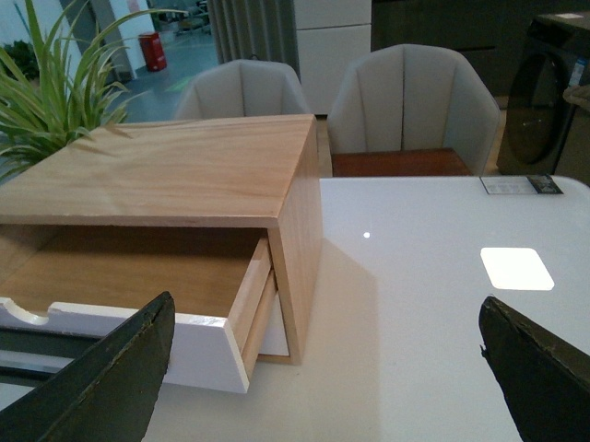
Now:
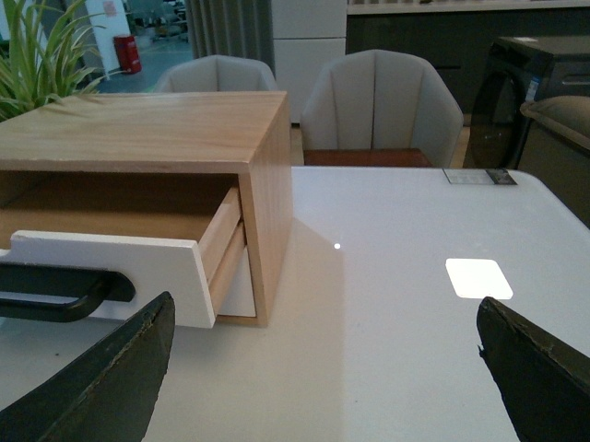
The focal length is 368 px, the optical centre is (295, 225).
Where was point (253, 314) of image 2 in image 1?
[286, 353]
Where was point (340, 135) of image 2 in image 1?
[369, 137]
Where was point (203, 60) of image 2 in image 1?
[226, 65]
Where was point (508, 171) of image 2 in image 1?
[552, 177]
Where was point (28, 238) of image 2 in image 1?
[64, 312]
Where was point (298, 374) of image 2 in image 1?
[333, 417]
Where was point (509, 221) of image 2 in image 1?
[554, 236]
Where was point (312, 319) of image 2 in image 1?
[345, 355]
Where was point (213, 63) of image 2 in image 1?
[237, 68]
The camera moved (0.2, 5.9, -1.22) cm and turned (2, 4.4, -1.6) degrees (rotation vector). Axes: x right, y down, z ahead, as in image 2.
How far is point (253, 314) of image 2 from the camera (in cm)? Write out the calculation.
Match in image 1: (286, 353)
Lens distortion: small
With the camera's turn undone = (286, 353) rotated by (-2, -4.4, 1.6) degrees = (253, 368)
Shift in y = 368 - 314 = 54 px
Pixels from centre = 368 - 225 = 143 px
Depth = (focal length * move down - pixels from centre * move ahead) / shift = (368 * 5.9 - 143 * (-1.22)) / 54 = (2171.2 - (-174.46)) / 54 = 2345.66 / 54 = 43.4 cm
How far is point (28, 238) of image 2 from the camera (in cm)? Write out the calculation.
Match in image 1: (64, 312)
Lens distortion: small
With the camera's turn undone = (64, 312) rotated by (-2, -4.4, 1.6) degrees = (17, 323)
Shift in y = 323 - 238 = 85 px
Pixels from centre = 323 - 225 = 98 px
Depth = (focal length * move down - pixels from centre * move ahead) / shift = (368 * 5.9 - 98 * (-1.22)) / 85 = (2171.2 - (-119.56)) / 85 = 2290.76 / 85 = 27.0 cm
